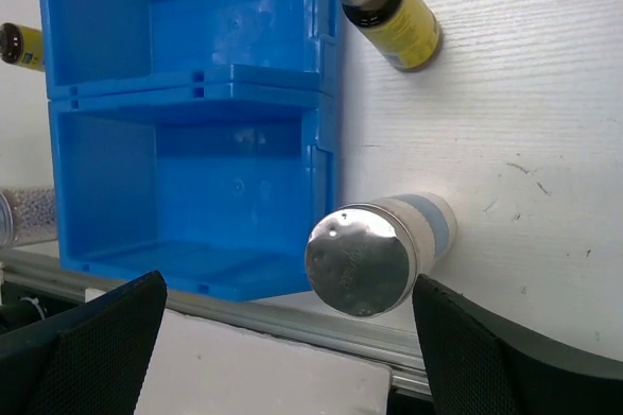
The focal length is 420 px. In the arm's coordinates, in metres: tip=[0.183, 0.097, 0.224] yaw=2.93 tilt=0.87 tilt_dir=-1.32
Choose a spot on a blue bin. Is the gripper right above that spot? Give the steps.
Blue bin: at (203, 185)
Going straight down, the gripper lands at: (355, 252)
Error right in the image ≈ -0.224 m
Error up in the image ≈ 0.029 m
Image right, in the arm's axes = (cos(yaw), sin(yaw)) = (cos(2.93), sin(2.93)) = (-0.978, 0.210)
Image up, in the arm's axes = (-sin(yaw), cos(yaw)) = (-0.210, -0.978)
Move = error right × image right + error up × image up = -0.224 × (-0.978, 0.210) + 0.029 × (-0.210, -0.978) = (0.213, -0.075) m
Target = tip + move = (0.183, 0.097) + (0.213, -0.075) = (0.396, 0.022) m
Length of the move = √(0.213² + (-0.075)²) = 0.226 m
Lined up (within 0.02 m)? 0.226 ≥ 0.02, so no
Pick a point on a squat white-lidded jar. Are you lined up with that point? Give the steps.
Squat white-lidded jar: at (367, 252)
Going straight down, the gripper lands at: (355, 252)
Error right in the image ≈ 0.007 m
Error up in the image ≈ 0.001 m
Image right, in the arm's axes = (cos(yaw), sin(yaw)) = (cos(2.93), sin(2.93)) = (-0.978, 0.210)
Image up, in the arm's axes = (-sin(yaw), cos(yaw)) = (-0.210, -0.978)
Move = error right × image right + error up × image up = 0.007 × (-0.978, 0.210) + 0.001 × (-0.210, -0.978) = (-0.007, 0.000) m
Target = tip + move = (0.183, 0.097) + (-0.007, 0.000) = (0.176, 0.097) m
Length of the move = √((-0.007)² + 0.000²) = 0.007 m
Lined up (within 0.02 m)? 0.007 < 0.02, so yes
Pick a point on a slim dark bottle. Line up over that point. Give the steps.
Slim dark bottle: at (16, 42)
Going straight down, the gripper lands at: (355, 252)
Error right in the image ≈ -0.357 m
Error up in the image ≈ 0.161 m
Image right, in the arm's axes = (cos(yaw), sin(yaw)) = (cos(2.93), sin(2.93)) = (-0.978, 0.210)
Image up, in the arm's axes = (-sin(yaw), cos(yaw)) = (-0.210, -0.978)
Move = error right × image right + error up × image up = -0.357 × (-0.978, 0.210) + 0.161 × (-0.210, -0.978) = (0.315, -0.232) m
Target = tip + move = (0.183, 0.097) + (0.315, -0.232) = (0.498, -0.135) m
Length of the move = √(0.315² + (-0.232)²) = 0.391 m
Lined up before the move (within 0.02 m)? 0.391 ≥ 0.02, so no
